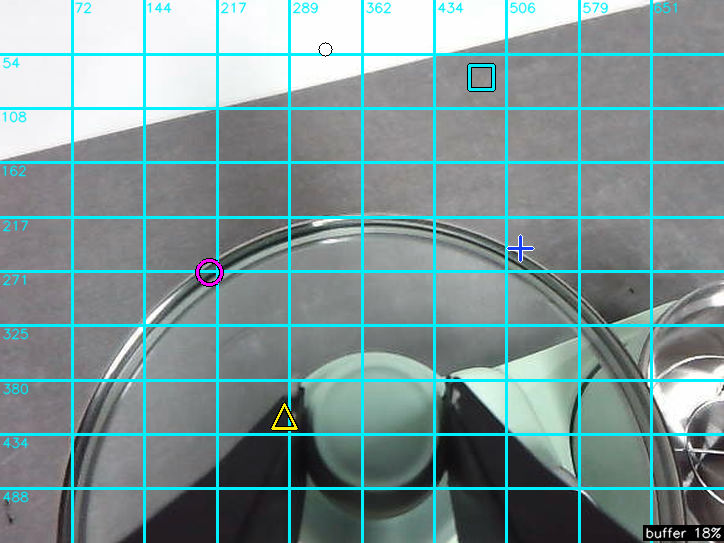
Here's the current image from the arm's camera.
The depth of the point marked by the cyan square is 0.543 metres.
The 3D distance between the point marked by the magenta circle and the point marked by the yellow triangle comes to 0.080 metres.
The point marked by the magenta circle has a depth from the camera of 0.172 metres.
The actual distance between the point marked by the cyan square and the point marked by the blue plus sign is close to 0.189 metres.
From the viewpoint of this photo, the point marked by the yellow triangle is 0.104 metres away.
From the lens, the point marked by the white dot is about 0.500 metres away.
